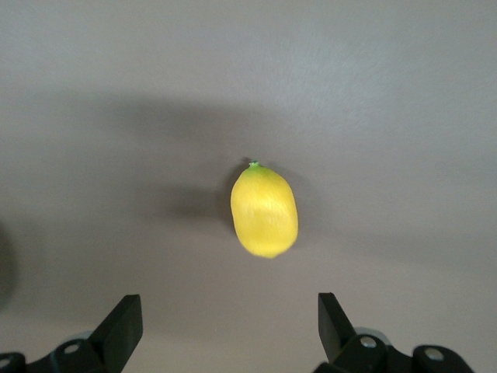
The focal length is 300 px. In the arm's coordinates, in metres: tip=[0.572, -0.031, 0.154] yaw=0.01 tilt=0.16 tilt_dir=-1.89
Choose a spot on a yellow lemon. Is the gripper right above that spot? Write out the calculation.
Yellow lemon: at (262, 201)
Spot straight below the gripper: (243, 222)
Gap right in the picture ≈ 0.017 m
Gap up in the picture ≈ 0.020 m
Picture right, in the arm's axes = (cos(yaw), sin(yaw)) = (cos(0.01), sin(0.01)) = (1.000, 0.010)
Picture up, in the arm's axes = (-sin(yaw), cos(yaw)) = (-0.010, 1.000)
Move = gap right · picture right + gap up · picture up = 0.017 · (1.000, 0.010) + 0.020 · (-0.010, 1.000) = (0.017, 0.020) m
Target = tip + move = (0.572, -0.031) + (0.017, 0.020) = (0.589, -0.011) m
Distance to move = √(0.017² + 0.020²) = 0.026 m
Lined up (within 0.02 m)? 0.026 ≥ 0.02, so no
